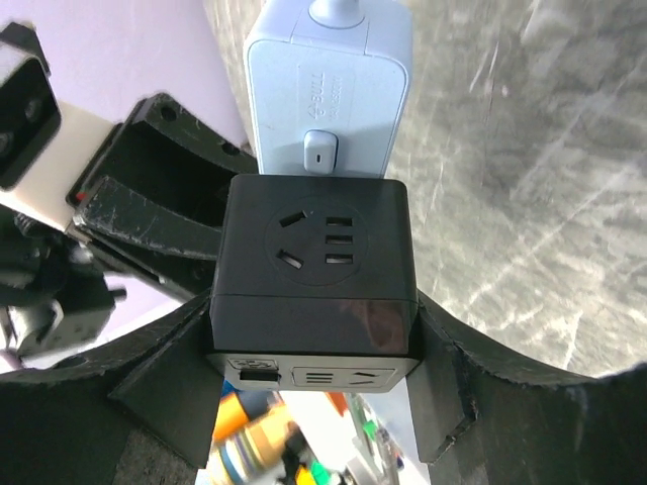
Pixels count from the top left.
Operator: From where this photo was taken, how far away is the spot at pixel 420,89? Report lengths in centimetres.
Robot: 24.7 centimetres
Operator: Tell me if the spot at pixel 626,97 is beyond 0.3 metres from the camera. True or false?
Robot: False
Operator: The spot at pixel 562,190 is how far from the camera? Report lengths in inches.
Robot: 7.5 inches
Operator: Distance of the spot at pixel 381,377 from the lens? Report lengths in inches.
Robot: 4.8 inches
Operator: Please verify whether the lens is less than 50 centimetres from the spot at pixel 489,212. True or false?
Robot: True
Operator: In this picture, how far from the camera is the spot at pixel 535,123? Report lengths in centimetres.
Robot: 18.7 centimetres
